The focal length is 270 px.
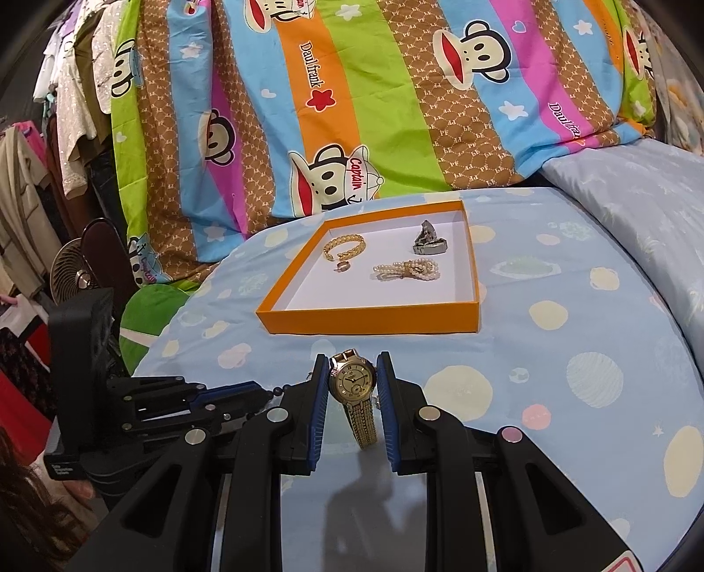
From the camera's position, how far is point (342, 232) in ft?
1.33

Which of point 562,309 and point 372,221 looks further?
point 372,221

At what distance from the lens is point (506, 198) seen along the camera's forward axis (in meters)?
0.36

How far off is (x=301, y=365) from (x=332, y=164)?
472 mm

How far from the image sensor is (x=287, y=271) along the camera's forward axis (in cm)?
31.6

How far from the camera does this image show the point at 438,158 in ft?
1.60

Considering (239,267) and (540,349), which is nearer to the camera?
(540,349)

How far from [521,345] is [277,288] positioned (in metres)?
0.25

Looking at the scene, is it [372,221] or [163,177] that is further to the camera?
[163,177]

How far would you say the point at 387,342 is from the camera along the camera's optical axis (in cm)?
22.3

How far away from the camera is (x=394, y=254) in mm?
329

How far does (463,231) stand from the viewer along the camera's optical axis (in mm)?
321

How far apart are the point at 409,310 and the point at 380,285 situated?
9.0 centimetres

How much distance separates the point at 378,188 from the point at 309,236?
0.19m

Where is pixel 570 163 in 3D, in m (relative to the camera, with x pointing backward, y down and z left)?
(-0.321, -0.234, -0.380)

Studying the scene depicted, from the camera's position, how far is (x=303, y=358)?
0.788 feet

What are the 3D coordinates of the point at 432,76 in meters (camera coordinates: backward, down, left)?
(-0.439, -0.487, -0.174)

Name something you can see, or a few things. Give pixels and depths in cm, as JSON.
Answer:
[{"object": "gold wristwatch", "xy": [352, 383], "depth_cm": 11.6}]
